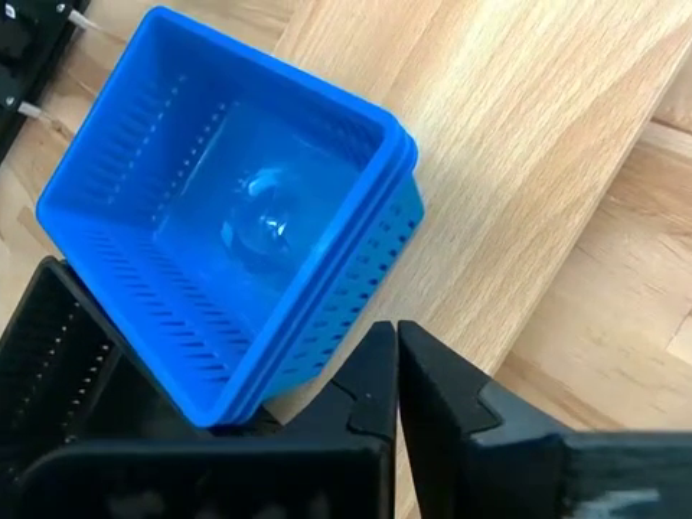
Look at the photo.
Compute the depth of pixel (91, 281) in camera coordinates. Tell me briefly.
Pixel (91, 281) sits 7.5 inches from the camera.
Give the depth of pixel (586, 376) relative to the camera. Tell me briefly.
The depth of pixel (586, 376) is 7.9 inches.
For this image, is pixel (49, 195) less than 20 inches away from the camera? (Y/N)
Y
